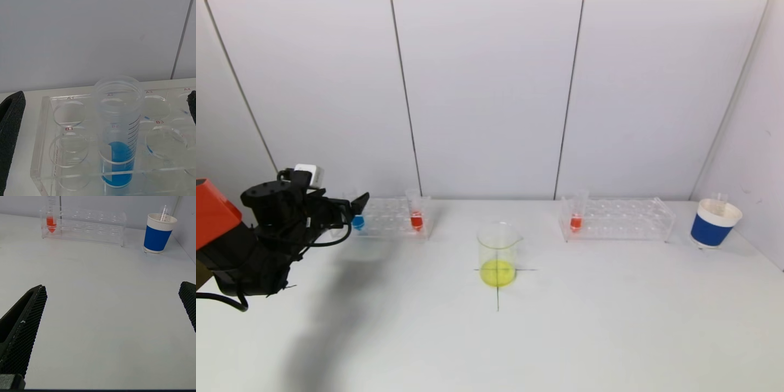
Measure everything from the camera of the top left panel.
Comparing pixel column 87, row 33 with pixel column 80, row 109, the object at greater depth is pixel column 87, row 33.
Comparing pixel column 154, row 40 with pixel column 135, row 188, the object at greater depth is pixel column 154, row 40.
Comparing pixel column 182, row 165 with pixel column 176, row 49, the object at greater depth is pixel column 176, row 49.
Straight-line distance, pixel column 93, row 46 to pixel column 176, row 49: 118 mm.
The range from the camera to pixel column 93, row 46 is 281 mm.
